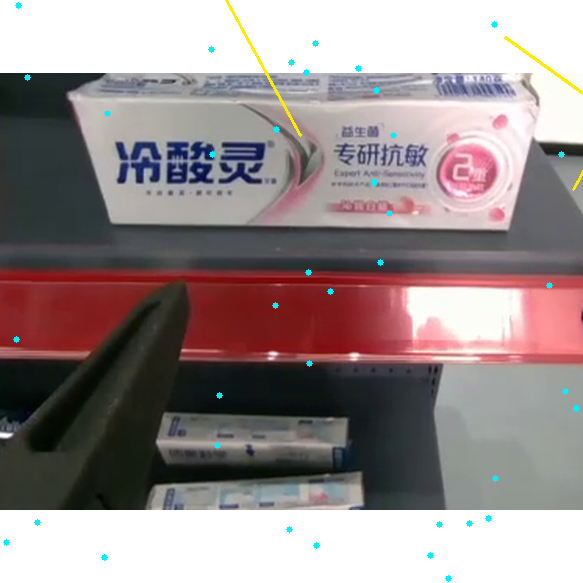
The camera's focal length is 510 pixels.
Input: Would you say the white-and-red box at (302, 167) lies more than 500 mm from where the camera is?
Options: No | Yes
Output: No
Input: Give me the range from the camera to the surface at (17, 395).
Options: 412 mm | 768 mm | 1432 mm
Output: 768 mm
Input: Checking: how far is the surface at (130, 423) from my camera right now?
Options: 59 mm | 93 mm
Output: 93 mm
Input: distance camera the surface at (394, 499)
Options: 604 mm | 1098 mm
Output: 604 mm
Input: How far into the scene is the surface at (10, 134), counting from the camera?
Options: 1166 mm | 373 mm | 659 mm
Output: 373 mm
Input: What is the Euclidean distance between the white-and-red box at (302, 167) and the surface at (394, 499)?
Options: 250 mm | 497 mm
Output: 497 mm
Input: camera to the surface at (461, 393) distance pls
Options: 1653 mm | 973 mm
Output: 1653 mm
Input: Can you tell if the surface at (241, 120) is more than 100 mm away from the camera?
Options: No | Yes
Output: Yes
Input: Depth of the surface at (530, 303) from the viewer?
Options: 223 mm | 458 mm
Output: 223 mm
